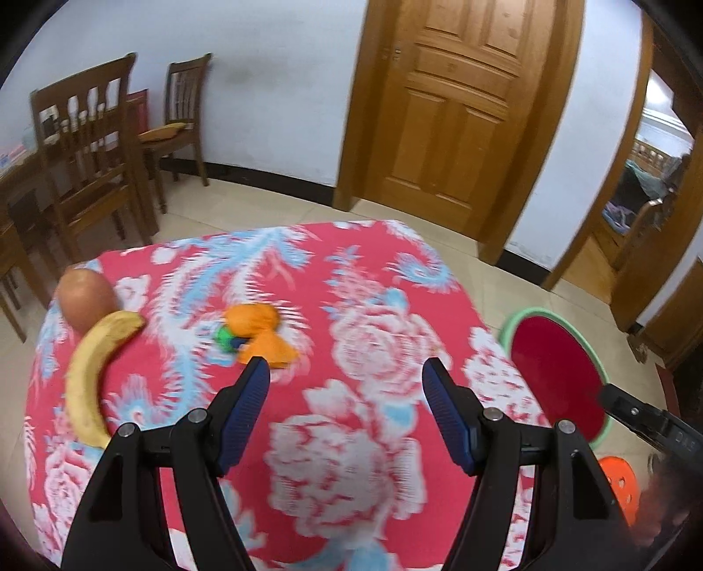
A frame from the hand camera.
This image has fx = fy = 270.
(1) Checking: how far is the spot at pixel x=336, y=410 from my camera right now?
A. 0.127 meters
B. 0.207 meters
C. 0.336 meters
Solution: B. 0.207 meters
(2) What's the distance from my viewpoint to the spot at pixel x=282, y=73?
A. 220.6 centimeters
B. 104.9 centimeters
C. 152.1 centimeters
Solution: B. 104.9 centimeters
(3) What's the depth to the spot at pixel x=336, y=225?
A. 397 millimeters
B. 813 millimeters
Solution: A. 397 millimeters
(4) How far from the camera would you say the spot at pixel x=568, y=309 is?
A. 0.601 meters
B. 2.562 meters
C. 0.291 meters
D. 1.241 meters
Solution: D. 1.241 meters
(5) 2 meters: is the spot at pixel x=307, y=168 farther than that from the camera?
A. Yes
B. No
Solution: B. No
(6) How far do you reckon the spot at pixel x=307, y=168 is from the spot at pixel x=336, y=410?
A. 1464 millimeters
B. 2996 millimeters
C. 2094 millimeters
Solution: A. 1464 millimeters
